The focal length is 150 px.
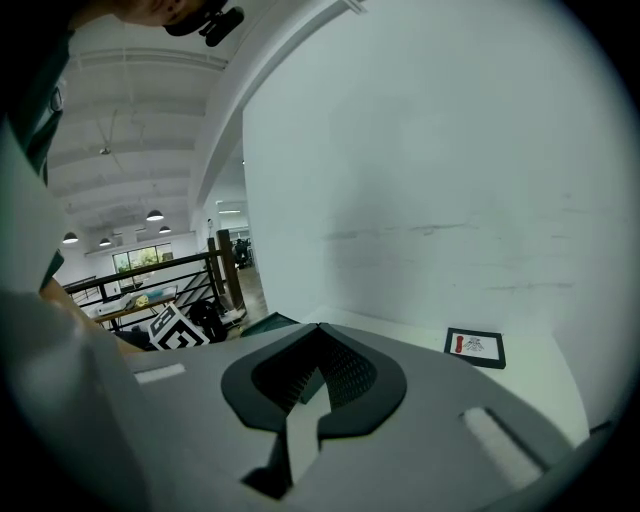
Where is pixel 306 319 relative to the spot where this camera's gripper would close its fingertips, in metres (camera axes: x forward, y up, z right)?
(0.438, -0.202, -0.048)

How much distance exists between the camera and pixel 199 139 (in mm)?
1841

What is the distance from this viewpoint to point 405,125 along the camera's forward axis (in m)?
0.296

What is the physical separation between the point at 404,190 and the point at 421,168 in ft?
0.233

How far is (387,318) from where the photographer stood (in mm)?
448

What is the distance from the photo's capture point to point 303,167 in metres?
0.551

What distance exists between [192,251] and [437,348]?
6.766 meters

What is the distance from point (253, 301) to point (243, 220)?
9.922ft

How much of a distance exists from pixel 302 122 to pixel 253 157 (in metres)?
0.443

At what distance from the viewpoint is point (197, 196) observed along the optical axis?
7.799ft

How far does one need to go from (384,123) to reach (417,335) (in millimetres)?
601

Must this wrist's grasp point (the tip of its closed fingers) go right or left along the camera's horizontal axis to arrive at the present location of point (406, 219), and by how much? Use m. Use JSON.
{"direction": "right", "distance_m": 0.232}

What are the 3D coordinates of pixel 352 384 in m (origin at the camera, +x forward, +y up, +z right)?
(0.068, -0.075, 0.018)

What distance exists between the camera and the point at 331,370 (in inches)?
3.38

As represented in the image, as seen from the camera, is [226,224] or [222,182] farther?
[226,224]

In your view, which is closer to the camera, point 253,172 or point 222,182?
point 253,172

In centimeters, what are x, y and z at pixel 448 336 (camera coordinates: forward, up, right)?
(29.4, -21.9, 33.2)

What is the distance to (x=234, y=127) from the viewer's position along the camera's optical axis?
992 millimetres

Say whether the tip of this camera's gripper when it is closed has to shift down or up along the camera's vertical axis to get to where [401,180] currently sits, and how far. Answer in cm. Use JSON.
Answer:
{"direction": "up", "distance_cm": 24.2}

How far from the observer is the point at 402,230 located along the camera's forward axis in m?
0.376

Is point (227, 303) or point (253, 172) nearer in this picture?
point (253, 172)

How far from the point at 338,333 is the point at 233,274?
6.963ft

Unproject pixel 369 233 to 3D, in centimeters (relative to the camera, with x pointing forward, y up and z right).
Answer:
(44.1, 5.7, 14.6)

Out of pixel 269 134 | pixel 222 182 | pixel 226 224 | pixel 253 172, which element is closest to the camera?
pixel 269 134

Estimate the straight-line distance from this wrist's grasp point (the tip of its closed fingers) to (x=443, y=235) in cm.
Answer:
37.9

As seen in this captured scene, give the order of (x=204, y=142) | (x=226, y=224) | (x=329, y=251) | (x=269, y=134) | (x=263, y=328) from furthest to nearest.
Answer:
1. (x=226, y=224)
2. (x=204, y=142)
3. (x=269, y=134)
4. (x=329, y=251)
5. (x=263, y=328)

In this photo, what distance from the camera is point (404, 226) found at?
369mm
